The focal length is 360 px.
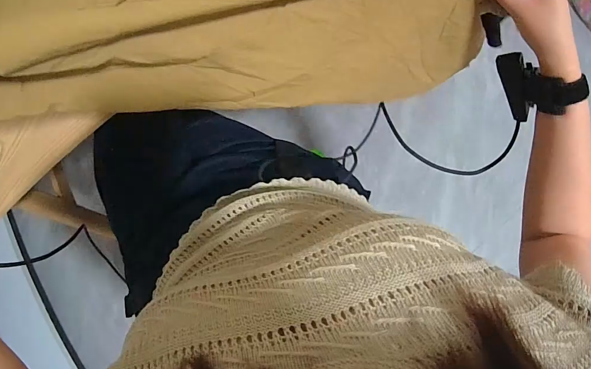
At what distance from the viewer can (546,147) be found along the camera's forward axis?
296mm

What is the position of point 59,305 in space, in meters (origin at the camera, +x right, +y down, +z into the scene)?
(-0.843, 0.428, 1.043)

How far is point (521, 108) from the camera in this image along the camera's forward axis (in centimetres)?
32.2

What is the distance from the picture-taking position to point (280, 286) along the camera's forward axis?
0.730ft

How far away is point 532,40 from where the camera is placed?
9.92 inches

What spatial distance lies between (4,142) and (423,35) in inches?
21.05

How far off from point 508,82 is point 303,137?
0.791 metres

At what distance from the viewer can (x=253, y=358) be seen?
187mm

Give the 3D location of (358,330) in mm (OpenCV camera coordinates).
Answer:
(36, 81, 189)

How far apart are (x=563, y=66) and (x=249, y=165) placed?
39.0 centimetres

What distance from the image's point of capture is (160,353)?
0.644 ft

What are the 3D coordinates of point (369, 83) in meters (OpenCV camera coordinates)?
(0.077, -0.106, 0.362)

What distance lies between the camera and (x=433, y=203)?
103.3 cm

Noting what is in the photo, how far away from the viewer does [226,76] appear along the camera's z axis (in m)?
0.280

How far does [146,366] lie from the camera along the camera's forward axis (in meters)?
0.191

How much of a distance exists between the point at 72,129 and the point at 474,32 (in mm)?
462
